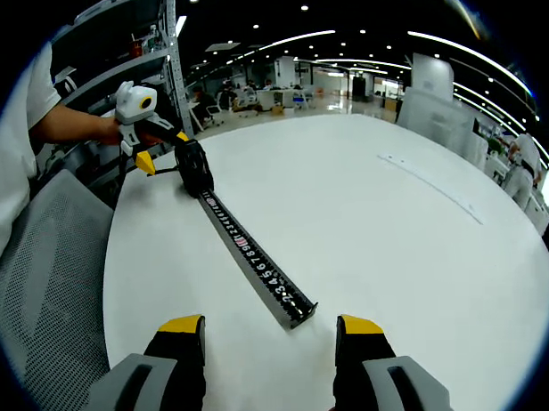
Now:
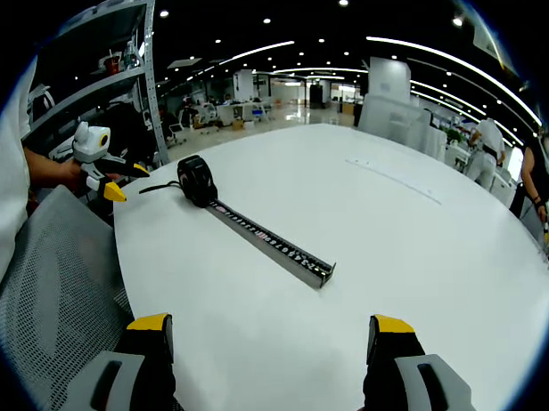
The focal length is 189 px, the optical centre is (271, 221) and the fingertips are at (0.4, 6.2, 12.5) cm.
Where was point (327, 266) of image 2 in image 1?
[307, 302]
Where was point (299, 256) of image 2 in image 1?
[276, 279]
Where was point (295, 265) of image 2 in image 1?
[268, 291]
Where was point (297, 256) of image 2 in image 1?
[273, 279]
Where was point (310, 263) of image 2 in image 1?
[287, 293]
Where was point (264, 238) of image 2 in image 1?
[241, 246]
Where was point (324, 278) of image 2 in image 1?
[300, 317]
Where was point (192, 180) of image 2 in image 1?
[183, 166]
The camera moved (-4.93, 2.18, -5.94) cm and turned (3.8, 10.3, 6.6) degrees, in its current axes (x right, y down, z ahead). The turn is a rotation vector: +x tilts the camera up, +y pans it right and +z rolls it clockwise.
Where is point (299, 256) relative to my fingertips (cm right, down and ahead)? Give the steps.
In image 1: (276, 279)
Lens distortion: small
Corrected for the turn = (276, 279) rotated by (-3.8, -10.3, -6.6) degrees = (249, 295)
Disparity in x = 249 - 299 = -50 px
Pixels from centre = 249 - 271 = -22 px
Depth = (focal length * move right - pixels from centre * move ahead) / disparity = (189 * (-4.93) - (-22) * (-5.94)) / (-50) = (-931.77 - 130.68) / (-50) = -1062.45 / (-50) = 21.2 cm
Right of the camera = (x - centre x) * depth / focal length = (299 - 271) * 21.2 / 189 = 3.1 cm
Down from the camera = (y - centre y) * depth / focal length = (256 - 221) * 21.2 / 189 = 3.9 cm
From the fingertips = (right, down, depth) - fingertips = (3.1, 3.9, 21.2) - (0.4, 6.2, 12.5) = (2.7, -2.3, 8.7) cm
Would closing now pinch that exact spot? no
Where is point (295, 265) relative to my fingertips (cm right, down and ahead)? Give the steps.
In image 1: (268, 291)
Lens distortion: small
Corrected for the turn = (268, 291) rotated by (-3.8, -10.3, -6.6) degrees = (242, 309)
Disparity in x = 242 - 295 = -53 px
Pixels from centre = 242 - 271 = -29 px
Depth = (focal length * move right - pixels from centre * move ahead) / disparity = (189 * (-4.93) - (-29) * (-5.94)) / (-53) = (-931.77 - 172.26) / (-53) = -1104.03 / (-53) = 20.8 cm
Right of the camera = (x - centre x) * depth / focal length = (295 - 271) * 20.8 / 189 = 2.6 cm
Down from the camera = (y - centre y) * depth / focal length = (265 - 221) * 20.8 / 189 = 4.8 cm
From the fingertips = (right, down, depth) - fingertips = (2.6, 4.8, 20.8) - (0.4, 6.2, 12.5) = (2.2, -1.4, 8.3) cm
Would closing now pinch that exact spot? no
